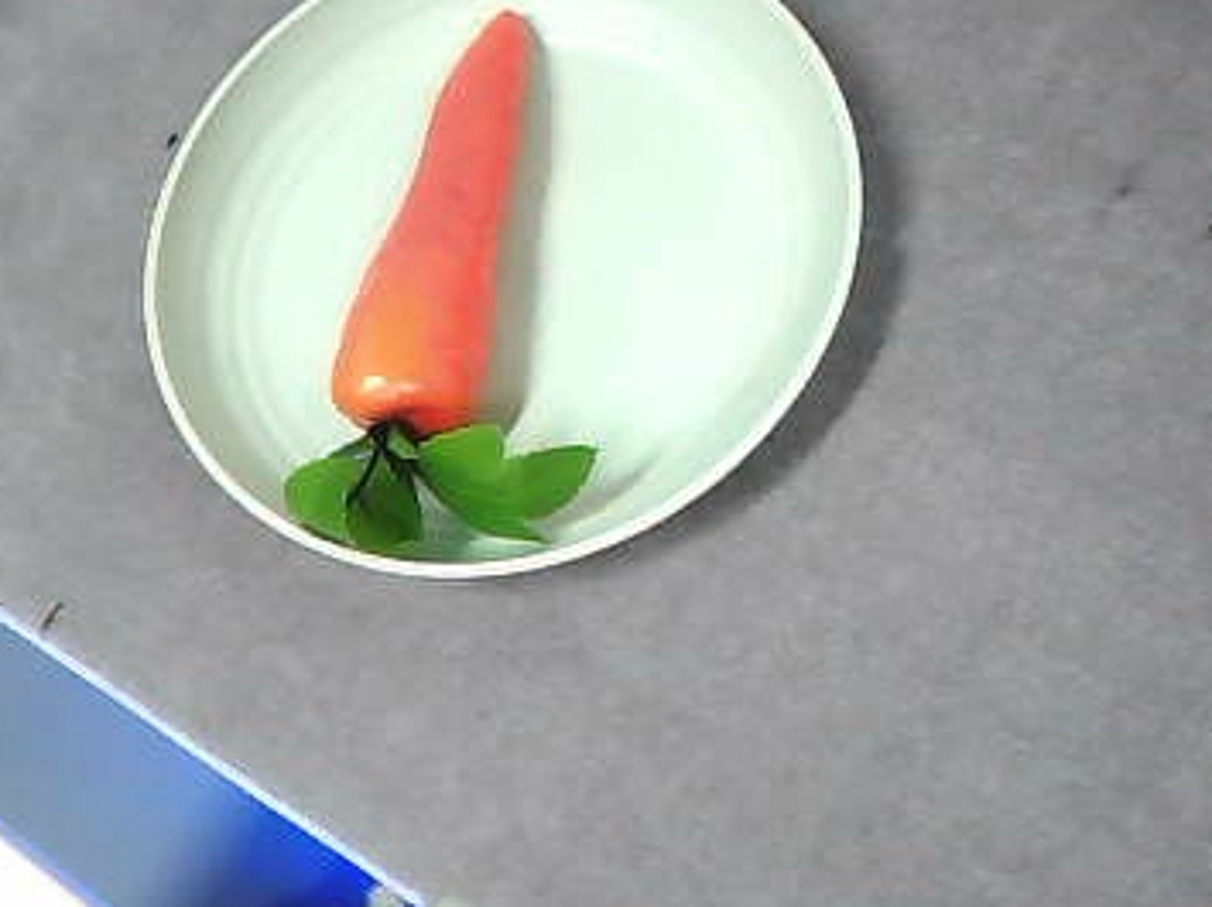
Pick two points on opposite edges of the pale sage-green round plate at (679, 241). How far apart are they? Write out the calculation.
Physical size: about 19.9 cm
Opposite edges: (171, 413), (833, 83)
Size in the image = sqrt((833 - 171)^2 + (413 - 83)^2) = 740 px
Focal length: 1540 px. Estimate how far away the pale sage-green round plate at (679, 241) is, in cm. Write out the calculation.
Depth = focal length * physical size / size in the image = 1540 * 19.9 / 740 = 41.4 cm
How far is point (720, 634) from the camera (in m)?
0.399
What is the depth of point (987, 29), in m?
0.425
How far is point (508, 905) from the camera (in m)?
0.393
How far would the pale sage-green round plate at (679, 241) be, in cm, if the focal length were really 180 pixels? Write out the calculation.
Depth = focal length * physical size / size in the image = 180 * 19.9 / 740 = 4.8 cm
